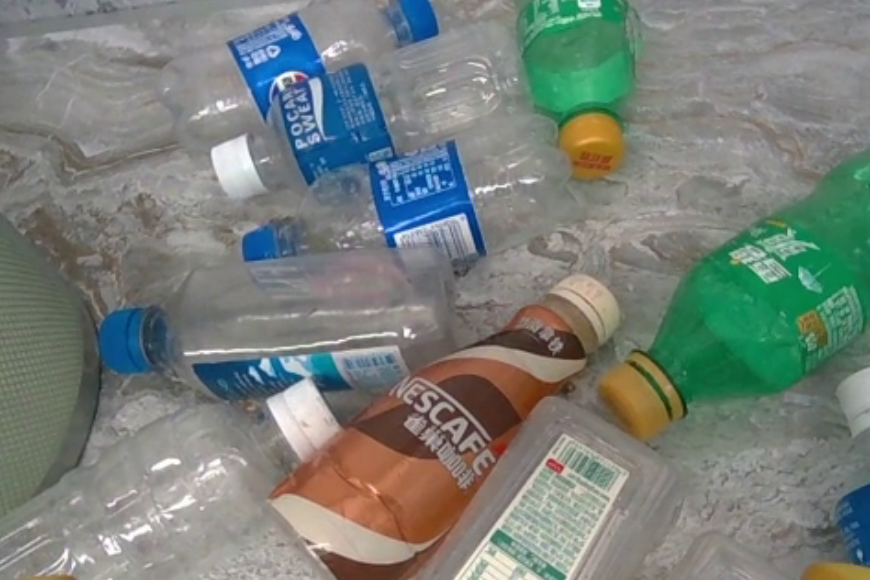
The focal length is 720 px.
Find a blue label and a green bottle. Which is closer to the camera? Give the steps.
Blue label: pixel (278, 57), depth ≈ 37.6 cm
Green bottle: pixel (795, 287), depth ≈ 26.1 cm
Comparison: 26.1 < 37.6
Answer: green bottle
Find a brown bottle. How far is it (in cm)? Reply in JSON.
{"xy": [377, 500], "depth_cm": 24.8}
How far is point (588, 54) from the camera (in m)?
0.343
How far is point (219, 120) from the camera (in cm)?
37.3
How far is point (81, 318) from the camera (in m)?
0.363
